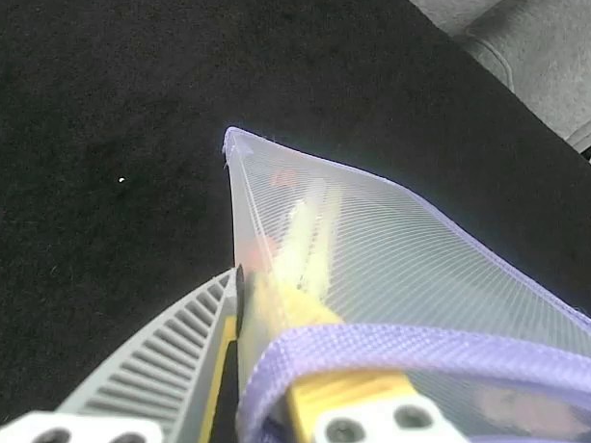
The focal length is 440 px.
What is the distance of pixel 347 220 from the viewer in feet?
0.802

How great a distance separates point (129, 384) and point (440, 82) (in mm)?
310

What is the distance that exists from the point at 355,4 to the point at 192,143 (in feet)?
0.538

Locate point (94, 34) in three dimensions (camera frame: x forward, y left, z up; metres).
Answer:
(0.264, 0.122, 0.114)

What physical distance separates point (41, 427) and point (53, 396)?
18.1 cm

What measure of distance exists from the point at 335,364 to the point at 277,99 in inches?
9.14

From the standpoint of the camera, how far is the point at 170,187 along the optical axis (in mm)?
257

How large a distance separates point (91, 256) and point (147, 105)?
0.096 m

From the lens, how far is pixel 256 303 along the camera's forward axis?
0.403ft

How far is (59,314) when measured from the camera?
22.8 centimetres

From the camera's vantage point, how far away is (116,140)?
25.5cm

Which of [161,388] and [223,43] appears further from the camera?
[223,43]

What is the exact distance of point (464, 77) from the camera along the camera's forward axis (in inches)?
13.16

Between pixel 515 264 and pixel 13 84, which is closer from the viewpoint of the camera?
pixel 13 84

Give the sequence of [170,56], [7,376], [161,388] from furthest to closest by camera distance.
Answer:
[170,56] → [7,376] → [161,388]

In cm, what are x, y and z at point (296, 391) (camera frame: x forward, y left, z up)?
(8.0, 0.0, -3.1)

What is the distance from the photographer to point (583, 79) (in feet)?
1.314

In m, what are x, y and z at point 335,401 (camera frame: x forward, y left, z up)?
(0.079, -0.007, -0.032)

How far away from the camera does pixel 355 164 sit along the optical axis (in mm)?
294

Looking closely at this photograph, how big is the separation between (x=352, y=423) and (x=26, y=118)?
0.825ft

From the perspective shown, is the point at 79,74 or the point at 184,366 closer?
the point at 184,366

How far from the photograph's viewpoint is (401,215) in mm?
266

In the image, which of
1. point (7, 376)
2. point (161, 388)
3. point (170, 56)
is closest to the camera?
point (161, 388)
